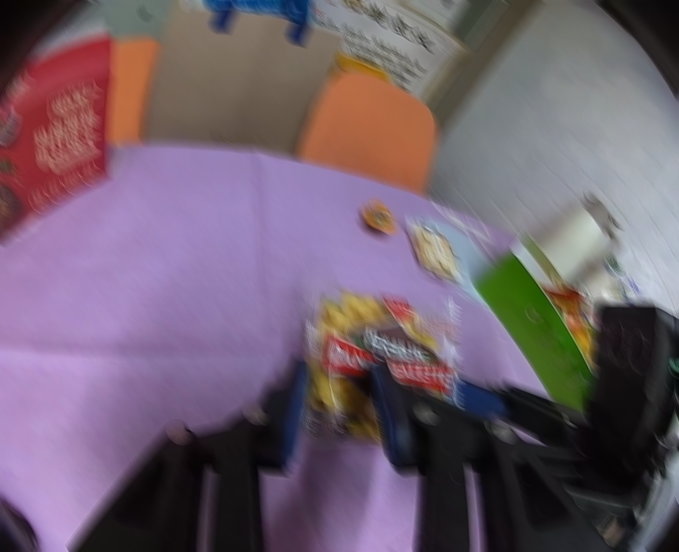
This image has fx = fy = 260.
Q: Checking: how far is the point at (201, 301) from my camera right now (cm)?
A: 14.1 centimeters
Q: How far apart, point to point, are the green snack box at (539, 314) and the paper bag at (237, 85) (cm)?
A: 69.0 centimeters
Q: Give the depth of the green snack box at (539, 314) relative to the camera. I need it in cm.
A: 23.4 centimeters
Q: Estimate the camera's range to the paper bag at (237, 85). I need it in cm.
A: 40.6 centimeters
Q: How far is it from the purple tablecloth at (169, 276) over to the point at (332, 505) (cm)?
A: 16.2 centimeters
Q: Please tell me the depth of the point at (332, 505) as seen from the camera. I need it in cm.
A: 10.4 centimeters
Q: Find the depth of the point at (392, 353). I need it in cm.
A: 13.2 centimeters
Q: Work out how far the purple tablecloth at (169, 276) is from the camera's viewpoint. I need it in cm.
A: 14.0 centimeters
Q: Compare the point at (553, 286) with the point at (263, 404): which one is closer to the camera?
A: The point at (263, 404)
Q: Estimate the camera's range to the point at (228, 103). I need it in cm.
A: 43.3 centimeters
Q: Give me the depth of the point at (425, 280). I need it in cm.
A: 25.0 centimeters
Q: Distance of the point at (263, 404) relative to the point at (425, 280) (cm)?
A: 20.5 centimeters
